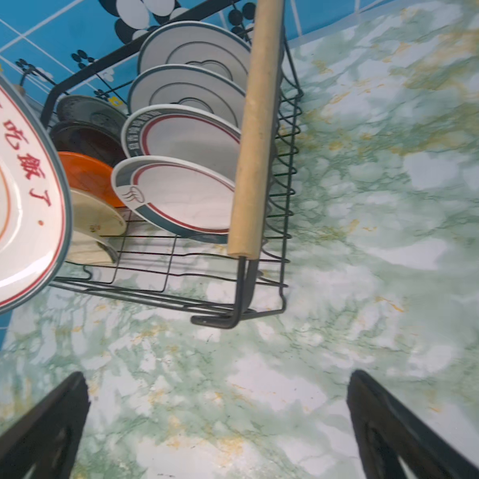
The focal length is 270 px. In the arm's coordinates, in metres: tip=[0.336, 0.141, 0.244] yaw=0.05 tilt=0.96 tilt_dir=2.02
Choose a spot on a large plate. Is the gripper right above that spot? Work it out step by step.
Large plate: at (188, 85)
Going straight down, the gripper lands at: (321, 361)
Gap right in the image ≈ -0.077 m
Gap up in the image ≈ 0.266 m
Image right, in the arm's axes = (cos(yaw), sin(yaw)) = (cos(0.05), sin(0.05)) = (0.999, 0.050)
Image up, in the arm's axes = (-sin(yaw), cos(yaw)) = (-0.050, 0.999)
Move = gap right × image right + gap up × image up = -0.077 × (0.999, 0.050) + 0.266 × (-0.050, 0.999) = (-0.090, 0.262) m
Target = tip + move = (0.336, 0.141) + (-0.090, 0.262) = (0.246, 0.403) m
Distance to move = √((-0.090)² + 0.262²) = 0.277 m
Lined up (within 0.02 m)? 0.277 ≥ 0.02, so no
